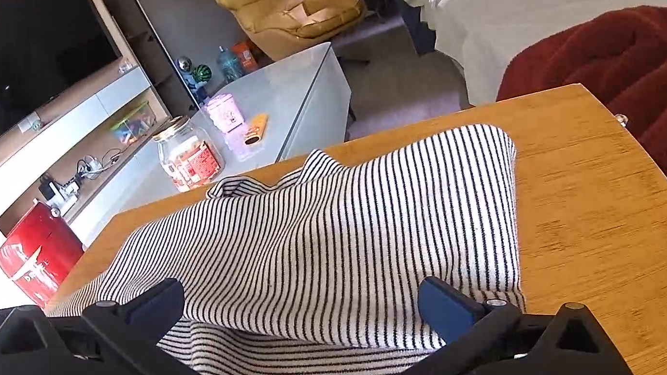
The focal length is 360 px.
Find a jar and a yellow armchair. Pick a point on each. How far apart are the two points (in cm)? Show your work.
Jar: pixel (189, 157), depth ≈ 70.7 cm
Yellow armchair: pixel (283, 22), depth ≈ 200.0 cm
Gap in the image plane ≈ 97.6 cm
Depth gap = 200.0 − 70.7 = 129.3 cm
Distance = √(gap in the image plane² + depth gap²) = √(97.6² + 129.3²) = 162.0 cm
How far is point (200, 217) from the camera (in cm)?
25.3
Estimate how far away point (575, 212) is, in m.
0.15
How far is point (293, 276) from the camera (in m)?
0.18
